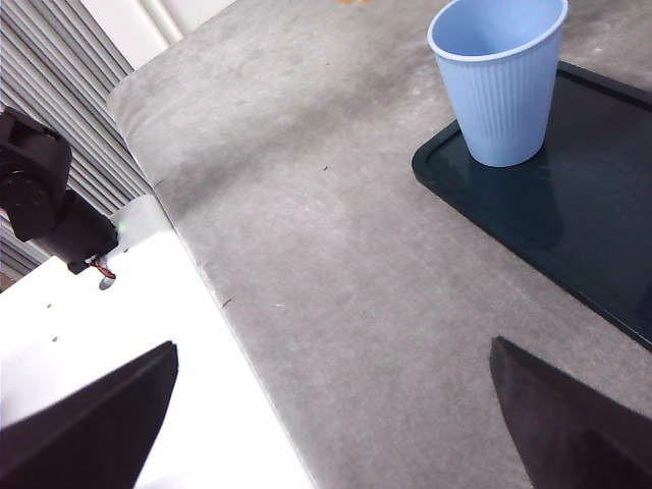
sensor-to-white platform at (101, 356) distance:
404 millimetres.
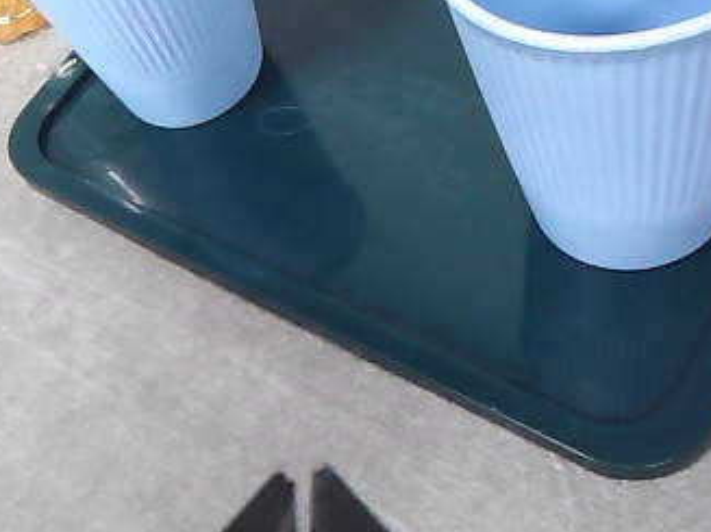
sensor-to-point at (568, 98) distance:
213 millimetres.
